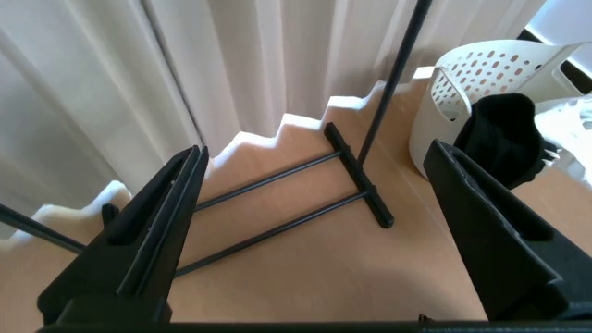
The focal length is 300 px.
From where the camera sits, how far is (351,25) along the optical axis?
0.866m

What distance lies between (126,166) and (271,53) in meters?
0.501

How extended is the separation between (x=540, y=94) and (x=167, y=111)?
1058 millimetres

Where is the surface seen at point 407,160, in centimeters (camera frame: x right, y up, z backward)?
(39.3, 2.1, -104.0)

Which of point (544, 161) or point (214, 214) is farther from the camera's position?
point (214, 214)

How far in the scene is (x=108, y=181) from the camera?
90.9 centimetres

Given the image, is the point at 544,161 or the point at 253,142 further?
the point at 253,142

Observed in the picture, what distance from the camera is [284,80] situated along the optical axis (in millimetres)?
941

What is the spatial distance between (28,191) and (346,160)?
0.913 metres

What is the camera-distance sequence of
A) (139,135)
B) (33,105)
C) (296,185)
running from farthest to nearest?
(296,185)
(139,135)
(33,105)

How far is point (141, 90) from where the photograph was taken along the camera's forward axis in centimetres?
69.9

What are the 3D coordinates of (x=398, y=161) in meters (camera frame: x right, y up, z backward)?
(0.361, 0.018, -1.038)

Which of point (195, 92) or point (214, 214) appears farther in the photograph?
point (214, 214)

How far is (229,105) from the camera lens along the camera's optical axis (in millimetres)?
901

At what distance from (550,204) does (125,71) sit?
1.278 metres

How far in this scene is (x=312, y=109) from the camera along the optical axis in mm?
1053

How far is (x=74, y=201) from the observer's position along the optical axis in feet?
2.906

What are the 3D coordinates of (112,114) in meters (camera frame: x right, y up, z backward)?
(-0.428, 0.124, -0.709)

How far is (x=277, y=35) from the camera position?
0.782m

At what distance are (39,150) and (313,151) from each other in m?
0.756

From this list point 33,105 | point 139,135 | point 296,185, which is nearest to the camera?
point 33,105

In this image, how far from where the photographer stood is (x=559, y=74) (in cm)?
84.4

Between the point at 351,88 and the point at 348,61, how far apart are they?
12.8cm
